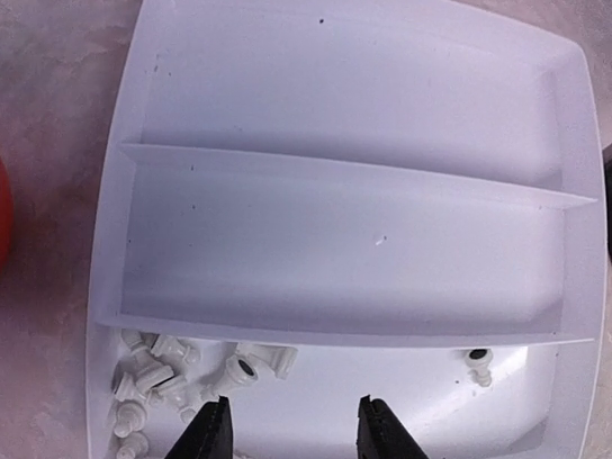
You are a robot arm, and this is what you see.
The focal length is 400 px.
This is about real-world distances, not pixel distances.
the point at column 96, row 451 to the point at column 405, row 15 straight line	28 cm
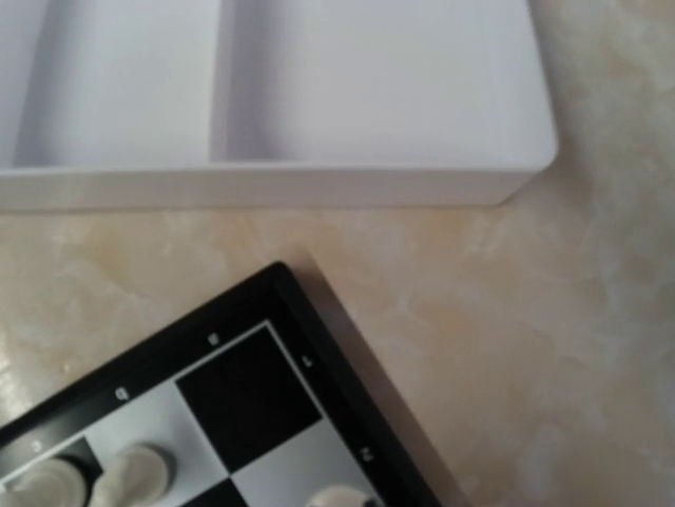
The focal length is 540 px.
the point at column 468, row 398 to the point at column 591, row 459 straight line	5 cm
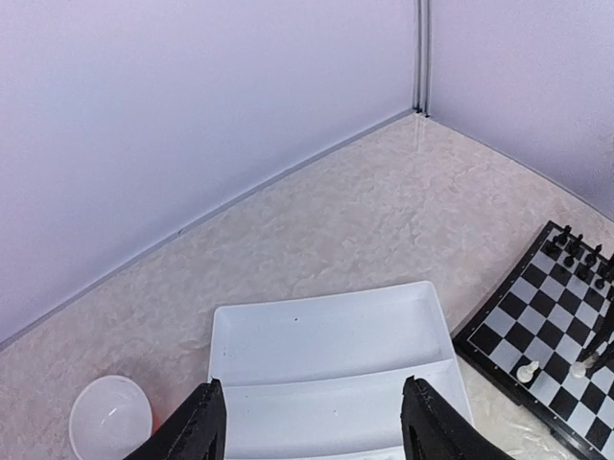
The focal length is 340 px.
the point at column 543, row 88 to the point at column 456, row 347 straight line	53 cm
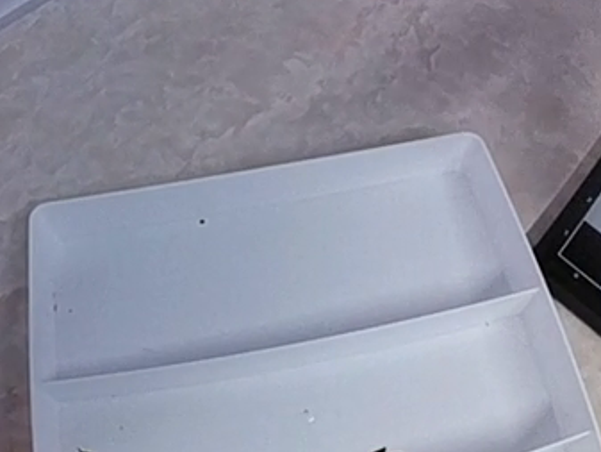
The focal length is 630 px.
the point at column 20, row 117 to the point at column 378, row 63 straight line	26 cm
